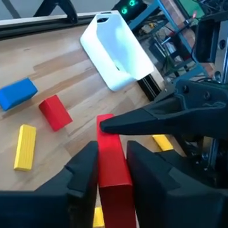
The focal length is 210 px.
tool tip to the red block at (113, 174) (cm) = 1.6
